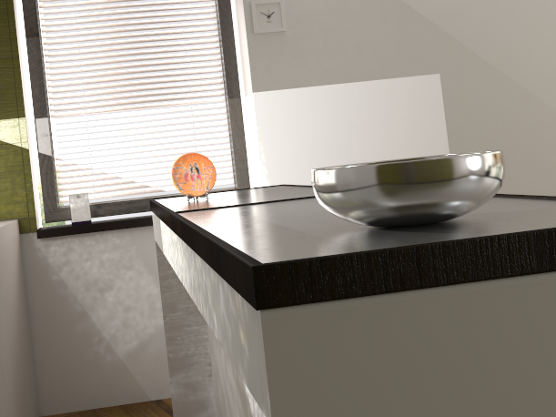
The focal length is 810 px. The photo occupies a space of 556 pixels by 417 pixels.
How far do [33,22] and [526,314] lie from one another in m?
3.99

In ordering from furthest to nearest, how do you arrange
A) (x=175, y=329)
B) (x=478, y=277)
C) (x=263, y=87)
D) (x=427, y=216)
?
(x=263, y=87) > (x=175, y=329) > (x=427, y=216) > (x=478, y=277)

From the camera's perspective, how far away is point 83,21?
455 centimetres

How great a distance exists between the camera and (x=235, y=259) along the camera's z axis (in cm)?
110

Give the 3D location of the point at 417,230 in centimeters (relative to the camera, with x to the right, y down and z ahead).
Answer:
(21, 3, 122)

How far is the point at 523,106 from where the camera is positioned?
188 inches

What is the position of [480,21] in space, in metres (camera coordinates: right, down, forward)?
(1.17, -1.08, 4.70)

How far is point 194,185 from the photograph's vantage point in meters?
3.21

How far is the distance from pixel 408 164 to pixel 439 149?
3.57 m

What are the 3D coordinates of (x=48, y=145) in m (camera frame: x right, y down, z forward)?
(-1.30, -0.36, 4.50)

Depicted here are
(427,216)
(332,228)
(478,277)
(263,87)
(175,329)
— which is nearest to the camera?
(478,277)

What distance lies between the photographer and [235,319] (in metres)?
1.21

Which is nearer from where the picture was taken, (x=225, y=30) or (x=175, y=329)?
(x=175, y=329)

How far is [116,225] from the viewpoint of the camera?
14.4 ft

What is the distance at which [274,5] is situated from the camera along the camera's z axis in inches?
175

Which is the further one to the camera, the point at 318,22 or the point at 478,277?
the point at 318,22

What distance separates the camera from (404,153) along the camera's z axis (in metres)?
4.64

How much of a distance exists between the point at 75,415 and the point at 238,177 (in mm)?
1599

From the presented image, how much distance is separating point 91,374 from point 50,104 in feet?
5.04

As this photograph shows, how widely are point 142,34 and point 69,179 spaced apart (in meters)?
0.95

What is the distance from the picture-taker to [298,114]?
451 cm

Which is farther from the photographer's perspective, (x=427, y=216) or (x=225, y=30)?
(x=225, y=30)

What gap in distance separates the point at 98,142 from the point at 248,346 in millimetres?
3665
